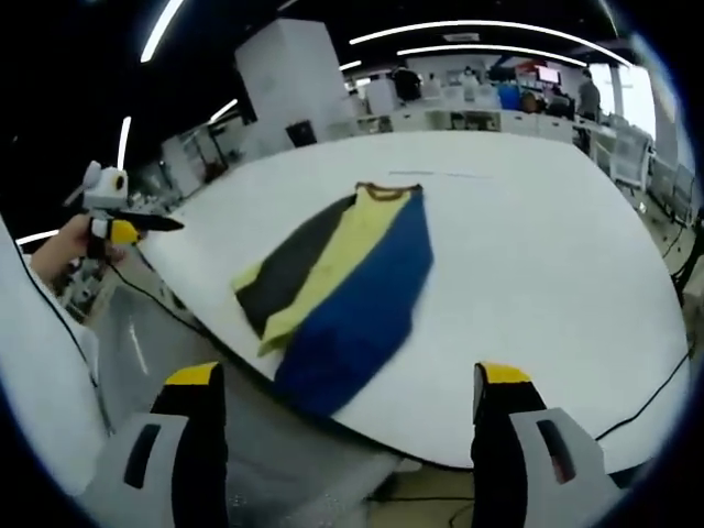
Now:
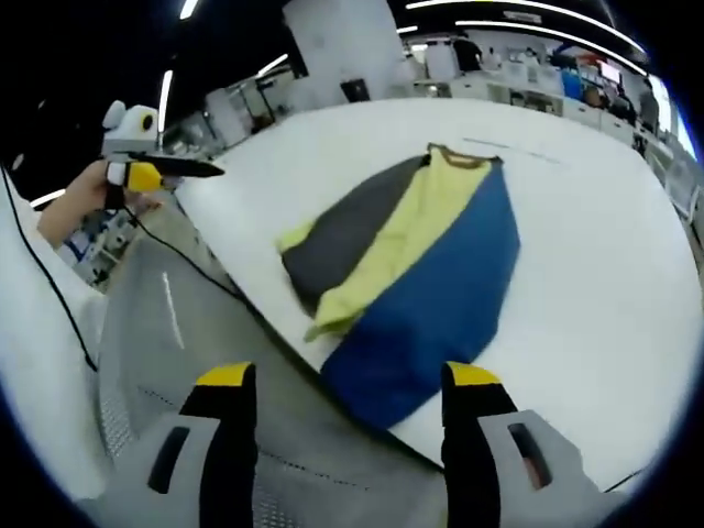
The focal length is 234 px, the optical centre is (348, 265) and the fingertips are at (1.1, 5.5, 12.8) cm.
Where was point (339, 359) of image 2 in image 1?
[287, 367]
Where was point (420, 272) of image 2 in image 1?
[342, 292]
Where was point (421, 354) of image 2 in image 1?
[350, 354]
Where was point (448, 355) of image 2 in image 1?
[370, 353]
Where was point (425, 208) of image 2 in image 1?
[349, 241]
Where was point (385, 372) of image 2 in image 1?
[321, 371]
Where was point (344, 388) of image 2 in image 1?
[293, 389]
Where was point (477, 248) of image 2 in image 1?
[391, 267]
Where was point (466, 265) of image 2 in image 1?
[381, 282]
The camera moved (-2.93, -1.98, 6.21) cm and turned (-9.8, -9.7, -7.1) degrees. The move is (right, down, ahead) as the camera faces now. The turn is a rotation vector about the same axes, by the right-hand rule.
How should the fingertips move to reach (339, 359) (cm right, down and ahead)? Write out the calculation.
In image 1: (287, 367)
Lens distortion: too large to triangulate
Depth by eye ≈ 19.1 cm
Right of the camera ≈ -0.7 cm
Down from the camera ≈ 8.1 cm
Offset = (right, down, depth) - fingertips = (-0.7, 8.1, 19.1) - (1.1, 5.5, 12.8) = (-1.8, 2.6, 6.3) cm
Between the fingers? no
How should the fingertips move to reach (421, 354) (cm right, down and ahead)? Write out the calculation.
In image 1: (350, 354)
Lens distortion: too large to triangulate
Depth by eye ≈ 16.7 cm
Right of the camera ≈ 5.7 cm
Down from the camera ≈ 7.0 cm
Offset = (right, down, depth) - fingertips = (5.7, 7.0, 16.7) - (1.1, 5.5, 12.8) = (4.6, 1.5, 3.9) cm
Between the fingers? no
